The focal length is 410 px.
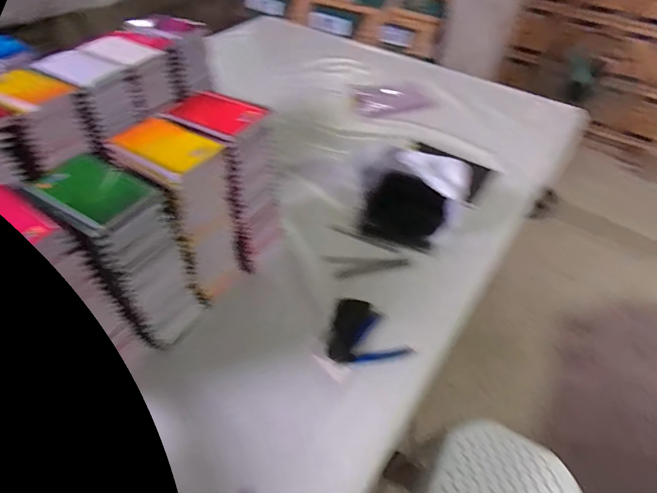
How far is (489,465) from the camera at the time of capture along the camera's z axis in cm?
73.5

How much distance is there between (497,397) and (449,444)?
0.758 m

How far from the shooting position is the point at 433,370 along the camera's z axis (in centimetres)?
63.1

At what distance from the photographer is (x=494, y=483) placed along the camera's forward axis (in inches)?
28.32

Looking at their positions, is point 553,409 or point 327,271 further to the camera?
point 553,409

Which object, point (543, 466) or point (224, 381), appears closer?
point (224, 381)

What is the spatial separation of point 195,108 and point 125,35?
0.238m

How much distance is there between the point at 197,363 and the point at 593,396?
4.389 feet

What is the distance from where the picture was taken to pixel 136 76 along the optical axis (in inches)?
26.08

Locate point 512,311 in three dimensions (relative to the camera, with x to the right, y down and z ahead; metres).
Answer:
(0.717, 0.252, 1.575)

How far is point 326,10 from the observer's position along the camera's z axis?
5.820ft

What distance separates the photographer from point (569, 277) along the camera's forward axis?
6.130 ft

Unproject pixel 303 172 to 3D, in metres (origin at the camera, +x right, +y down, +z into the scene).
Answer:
(-0.057, -0.170, 0.935)

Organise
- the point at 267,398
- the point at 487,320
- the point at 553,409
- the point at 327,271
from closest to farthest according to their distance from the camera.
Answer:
the point at 267,398
the point at 327,271
the point at 553,409
the point at 487,320

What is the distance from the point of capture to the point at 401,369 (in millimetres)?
603

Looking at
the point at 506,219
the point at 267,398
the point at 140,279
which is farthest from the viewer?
the point at 506,219

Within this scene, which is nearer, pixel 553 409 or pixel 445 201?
pixel 445 201

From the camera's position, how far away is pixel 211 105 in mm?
571

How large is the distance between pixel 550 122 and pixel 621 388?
3.109 ft

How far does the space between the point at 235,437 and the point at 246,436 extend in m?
0.015

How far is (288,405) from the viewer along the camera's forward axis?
59.1cm

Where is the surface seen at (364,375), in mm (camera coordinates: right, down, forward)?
(53, 191, 599)

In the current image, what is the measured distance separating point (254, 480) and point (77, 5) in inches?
66.73
